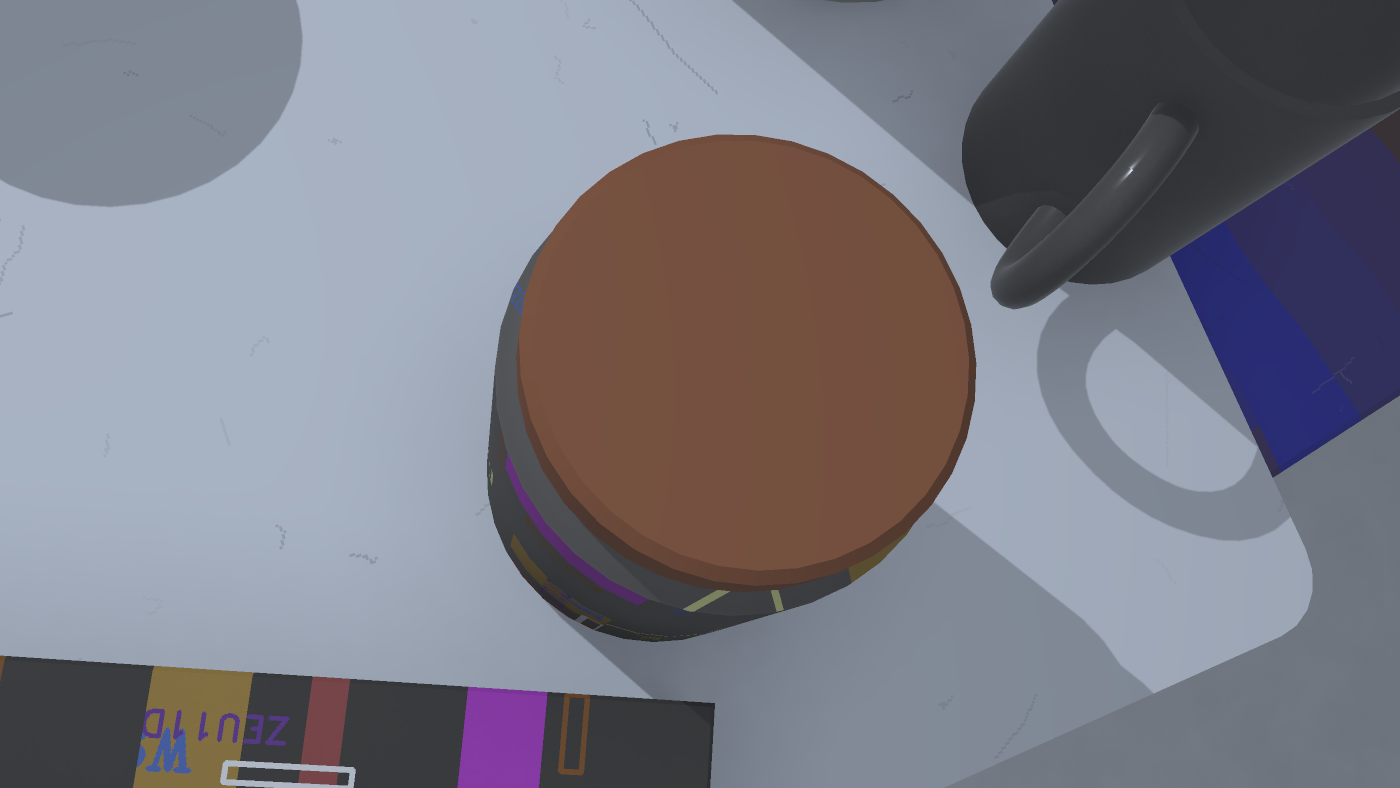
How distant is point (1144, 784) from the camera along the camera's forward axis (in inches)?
45.12

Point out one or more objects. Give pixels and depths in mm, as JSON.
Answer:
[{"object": "mug", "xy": [1180, 107], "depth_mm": 248}]

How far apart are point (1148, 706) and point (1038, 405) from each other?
951 mm

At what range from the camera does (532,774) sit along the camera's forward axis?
9.53 inches

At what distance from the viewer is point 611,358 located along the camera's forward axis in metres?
0.185

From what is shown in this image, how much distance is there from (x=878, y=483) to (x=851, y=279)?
0.105ft

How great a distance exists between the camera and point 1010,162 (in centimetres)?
30.7

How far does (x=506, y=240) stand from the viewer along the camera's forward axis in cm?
30.5

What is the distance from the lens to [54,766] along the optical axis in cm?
22.8

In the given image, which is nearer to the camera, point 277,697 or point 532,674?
point 277,697

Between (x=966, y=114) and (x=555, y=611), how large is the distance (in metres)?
0.170

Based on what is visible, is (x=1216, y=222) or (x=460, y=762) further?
(x=1216, y=222)

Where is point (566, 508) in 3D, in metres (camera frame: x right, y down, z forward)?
(-0.021, 0.018, 0.195)

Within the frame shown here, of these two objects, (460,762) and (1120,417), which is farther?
(1120,417)

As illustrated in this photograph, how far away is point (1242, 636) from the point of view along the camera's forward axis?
31.4 centimetres

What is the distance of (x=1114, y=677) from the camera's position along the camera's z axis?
30.6 centimetres

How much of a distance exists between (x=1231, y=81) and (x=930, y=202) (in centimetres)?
10.0

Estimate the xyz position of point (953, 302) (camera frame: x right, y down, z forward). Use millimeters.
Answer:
(40, -14, 197)
